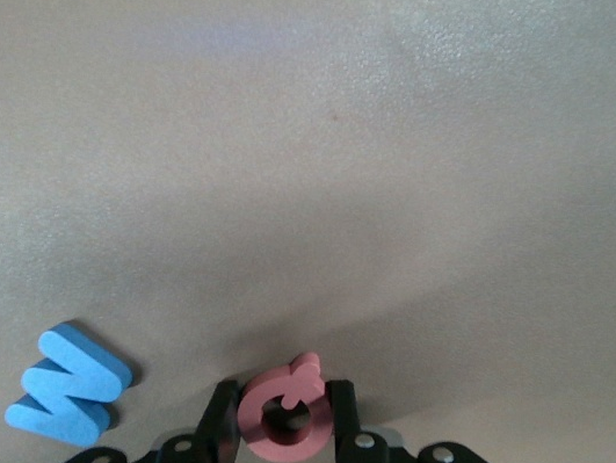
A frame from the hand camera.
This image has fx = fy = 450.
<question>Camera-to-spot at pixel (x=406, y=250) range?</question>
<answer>Somewhere near 14.6 centimeters.</answer>
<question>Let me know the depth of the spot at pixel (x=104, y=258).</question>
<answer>About 14.9 centimeters from the camera.</answer>
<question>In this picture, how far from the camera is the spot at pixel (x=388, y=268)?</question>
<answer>Depth: 14.7 centimeters.</answer>
